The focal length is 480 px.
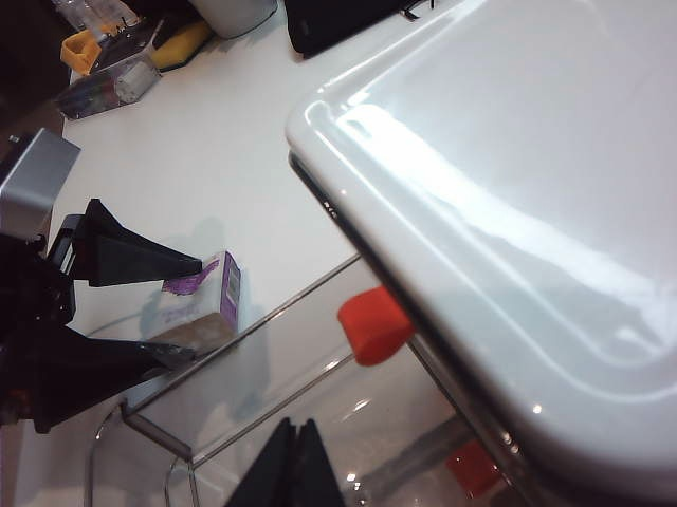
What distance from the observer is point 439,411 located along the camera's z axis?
9.17 inches

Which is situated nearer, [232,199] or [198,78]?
[232,199]

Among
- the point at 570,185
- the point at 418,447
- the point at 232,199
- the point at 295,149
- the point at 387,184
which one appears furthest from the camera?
the point at 232,199

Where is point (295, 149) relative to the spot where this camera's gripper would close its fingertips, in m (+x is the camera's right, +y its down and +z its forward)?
(-0.004, -0.065, 0.035)

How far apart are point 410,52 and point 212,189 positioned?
37.2cm

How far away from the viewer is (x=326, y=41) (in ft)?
1.95

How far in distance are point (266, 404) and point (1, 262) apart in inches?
6.69

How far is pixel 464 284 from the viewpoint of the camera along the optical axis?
0.08 meters

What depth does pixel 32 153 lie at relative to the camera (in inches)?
9.59

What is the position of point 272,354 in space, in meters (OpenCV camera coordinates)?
(-0.045, 0.065, 0.303)

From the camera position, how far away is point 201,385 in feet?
1.02

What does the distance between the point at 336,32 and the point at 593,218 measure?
57.4cm

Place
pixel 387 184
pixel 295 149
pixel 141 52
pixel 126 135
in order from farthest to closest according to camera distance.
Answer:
pixel 141 52 → pixel 126 135 → pixel 295 149 → pixel 387 184

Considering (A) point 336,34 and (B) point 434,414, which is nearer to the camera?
(B) point 434,414

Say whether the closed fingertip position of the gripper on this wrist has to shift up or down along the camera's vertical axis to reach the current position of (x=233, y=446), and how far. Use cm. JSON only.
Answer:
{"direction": "down", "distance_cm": 7.1}

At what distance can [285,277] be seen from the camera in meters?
0.35

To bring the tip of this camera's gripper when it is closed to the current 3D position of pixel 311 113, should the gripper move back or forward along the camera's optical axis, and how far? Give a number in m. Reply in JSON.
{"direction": "forward", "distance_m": 0.042}

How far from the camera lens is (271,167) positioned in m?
0.46

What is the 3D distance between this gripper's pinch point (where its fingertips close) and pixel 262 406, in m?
0.20

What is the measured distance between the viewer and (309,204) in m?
0.39

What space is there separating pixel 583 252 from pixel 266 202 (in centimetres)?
36.8

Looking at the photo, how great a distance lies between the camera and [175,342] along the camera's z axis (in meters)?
0.31

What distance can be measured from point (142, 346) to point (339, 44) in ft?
1.48

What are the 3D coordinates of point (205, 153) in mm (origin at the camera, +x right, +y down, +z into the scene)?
(-158, -112, 548)

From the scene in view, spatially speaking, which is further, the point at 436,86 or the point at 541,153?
the point at 436,86

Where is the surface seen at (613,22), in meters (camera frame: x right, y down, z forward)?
(0.063, -0.054, 0.113)

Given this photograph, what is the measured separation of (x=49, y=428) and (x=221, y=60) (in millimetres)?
625
